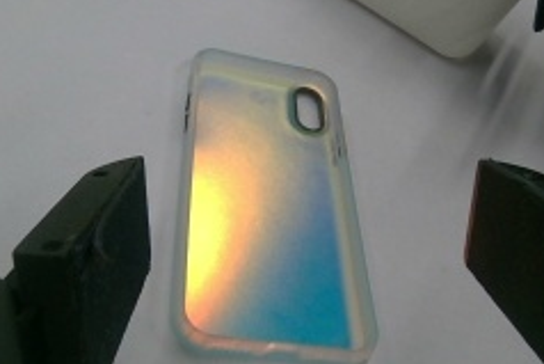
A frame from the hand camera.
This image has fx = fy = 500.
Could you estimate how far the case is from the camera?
205 mm.
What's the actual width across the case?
78 mm.
